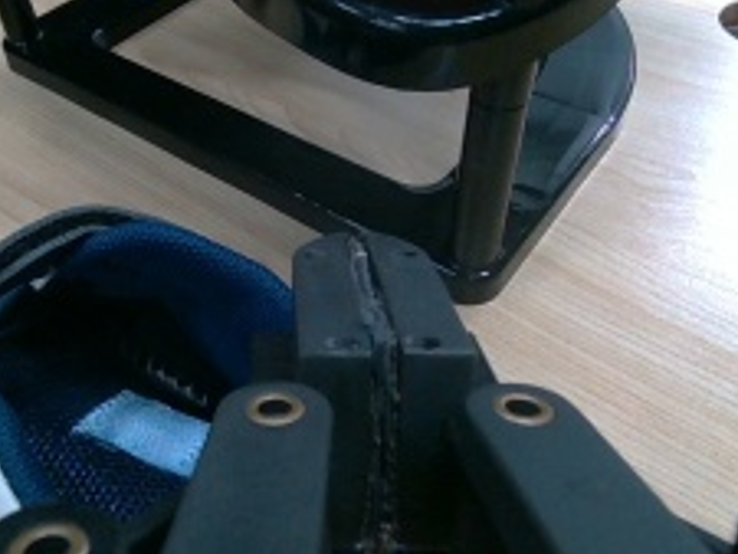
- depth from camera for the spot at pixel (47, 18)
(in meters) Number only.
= 0.340
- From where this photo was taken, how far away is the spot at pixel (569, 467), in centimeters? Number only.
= 6.6
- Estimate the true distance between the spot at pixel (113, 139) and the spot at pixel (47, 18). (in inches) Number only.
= 3.8
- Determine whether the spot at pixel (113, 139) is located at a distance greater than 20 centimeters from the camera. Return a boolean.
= true
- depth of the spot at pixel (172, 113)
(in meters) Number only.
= 0.293
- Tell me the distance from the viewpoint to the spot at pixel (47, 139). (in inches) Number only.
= 11.8
